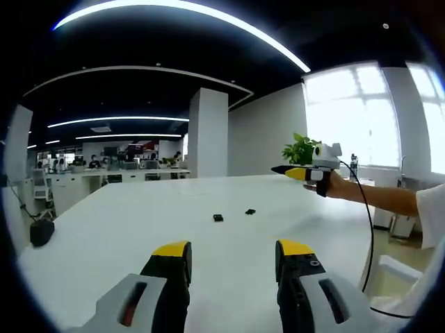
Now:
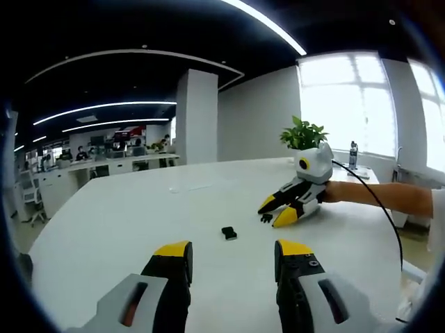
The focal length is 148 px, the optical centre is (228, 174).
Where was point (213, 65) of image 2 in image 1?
[223, 84]
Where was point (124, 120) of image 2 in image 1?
[137, 133]
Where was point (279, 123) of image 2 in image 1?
[286, 140]
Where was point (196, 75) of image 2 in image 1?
[207, 93]
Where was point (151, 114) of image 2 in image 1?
[164, 129]
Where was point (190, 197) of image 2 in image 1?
[194, 199]
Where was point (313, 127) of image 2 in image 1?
[312, 142]
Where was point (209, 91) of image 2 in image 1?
[220, 109]
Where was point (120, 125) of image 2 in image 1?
[134, 139]
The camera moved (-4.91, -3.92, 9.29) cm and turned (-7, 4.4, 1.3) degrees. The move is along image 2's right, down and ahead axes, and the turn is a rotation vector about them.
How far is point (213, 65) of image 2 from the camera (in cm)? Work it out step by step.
In image 1: (223, 84)
Lens distortion: too large to triangulate
Depth ≈ 245.4 cm
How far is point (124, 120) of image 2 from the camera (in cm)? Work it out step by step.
In image 1: (137, 133)
Lens distortion: too large to triangulate
Depth ≈ 406.8 cm
